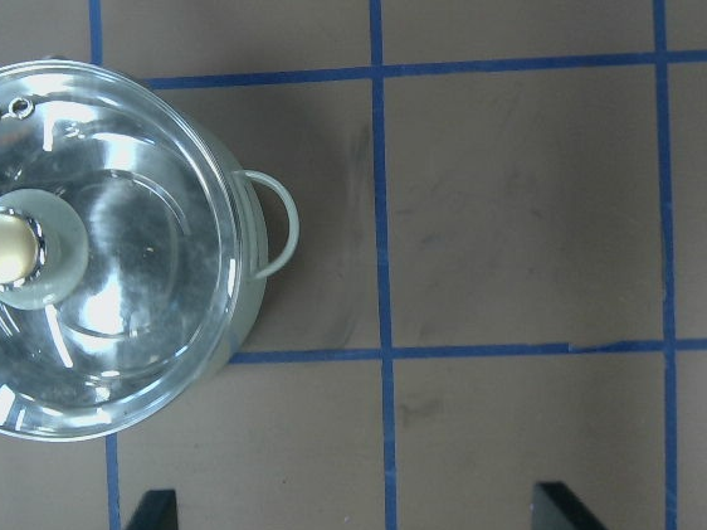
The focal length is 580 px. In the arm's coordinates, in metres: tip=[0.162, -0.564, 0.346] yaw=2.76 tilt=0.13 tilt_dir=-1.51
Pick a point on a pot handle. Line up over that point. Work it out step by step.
Pot handle: at (258, 178)
Going straight down, the gripper lands at: (345, 358)
Error right in the picture ~ -0.054 m
Error up in the picture ~ 0.131 m
Picture right, in the arm's axes = (cos(yaw), sin(yaw)) = (cos(2.76), sin(2.76)) = (-0.928, 0.372)
Picture up, in the arm's axes = (-sin(yaw), cos(yaw)) = (-0.372, -0.928)
Move = error right * picture right + error up * picture up = -0.054 * (-0.928, 0.372) + 0.131 * (-0.372, -0.928) = (0.001, -0.142) m
Goal = tip + move = (0.162, -0.564) + (0.001, -0.142) = (0.163, -0.706) m
Length of the move = sqrt(0.001**2 + (-0.142)**2) = 0.142 m
Lined up before the move (within 0.02 m)? 0.142 >= 0.02, so no
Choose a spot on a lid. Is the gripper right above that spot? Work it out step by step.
Lid: at (71, 244)
Going straight down, the gripper lands at: (345, 358)
Error right in the picture ~ -0.157 m
Error up in the picture ~ 0.087 m
Picture right, in the arm's axes = (cos(yaw), sin(yaw)) = (cos(2.76), sin(2.76)) = (-0.928, 0.372)
Picture up, in the arm's axes = (-sin(yaw), cos(yaw)) = (-0.372, -0.928)
Move = error right * picture right + error up * picture up = -0.157 * (-0.928, 0.372) + 0.087 * (-0.372, -0.928) = (0.113, -0.139) m
Goal = tip + move = (0.162, -0.564) + (0.113, -0.139) = (0.275, -0.703) m
Length of the move = sqrt(0.113**2 + (-0.139)**2) = 0.179 m
Lined up (within 0.02 m)? 0.179 >= 0.02, so no
